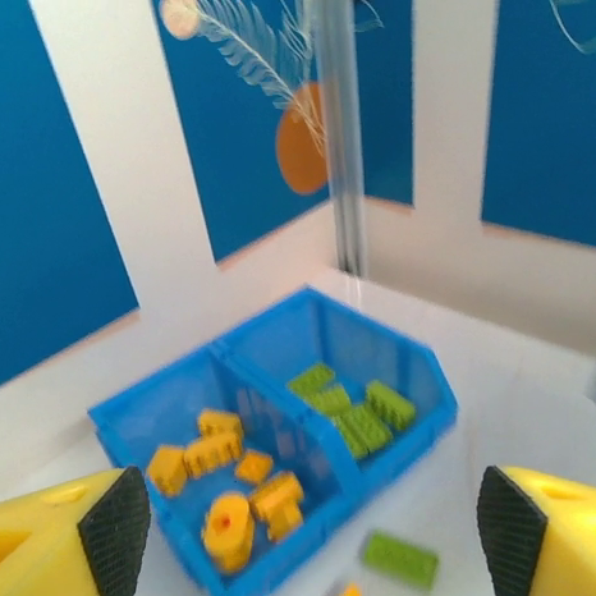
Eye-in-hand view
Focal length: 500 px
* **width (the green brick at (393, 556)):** 3.2 centimeters
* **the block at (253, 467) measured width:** 3.6 centimeters
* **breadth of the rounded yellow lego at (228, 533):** 4.8 centimeters
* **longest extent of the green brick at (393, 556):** 6.4 centimeters
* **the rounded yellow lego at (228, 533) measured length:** 7.1 centimeters
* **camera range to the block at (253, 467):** 54.9 centimeters
